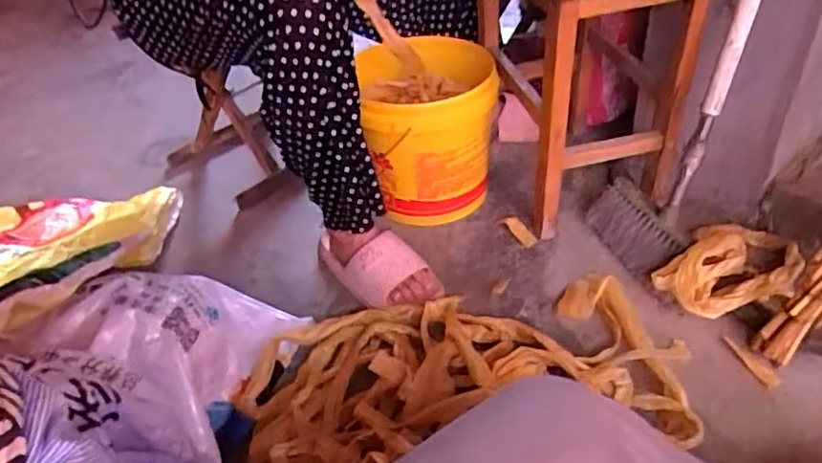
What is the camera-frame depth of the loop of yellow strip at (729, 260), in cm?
91.2
